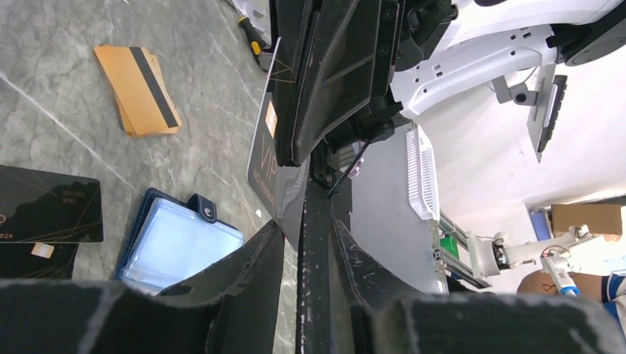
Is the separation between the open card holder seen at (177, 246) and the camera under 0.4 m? yes
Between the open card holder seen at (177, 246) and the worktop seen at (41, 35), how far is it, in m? 0.203 m
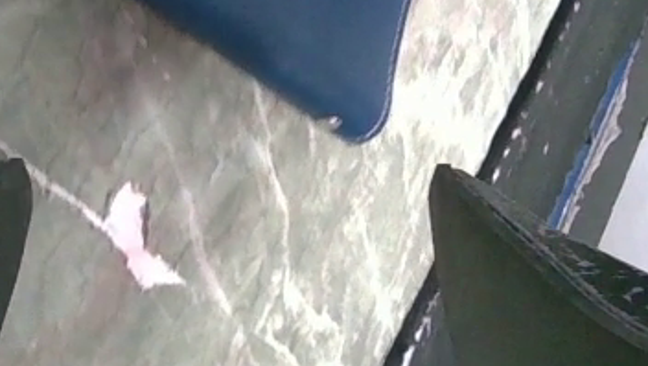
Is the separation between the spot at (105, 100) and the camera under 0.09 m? no
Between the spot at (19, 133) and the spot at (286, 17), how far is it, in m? 0.063 m
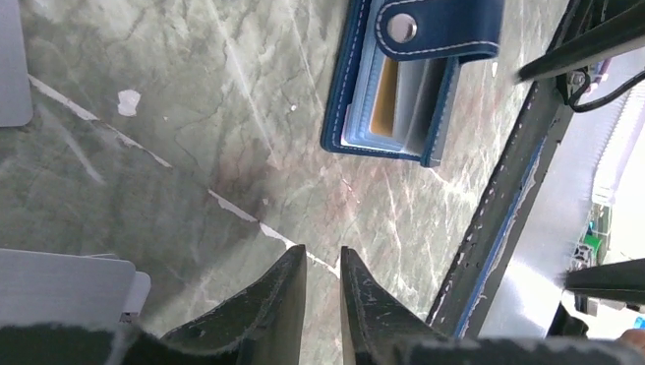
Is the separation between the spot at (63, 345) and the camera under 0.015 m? no
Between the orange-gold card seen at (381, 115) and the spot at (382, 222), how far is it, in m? 0.072 m
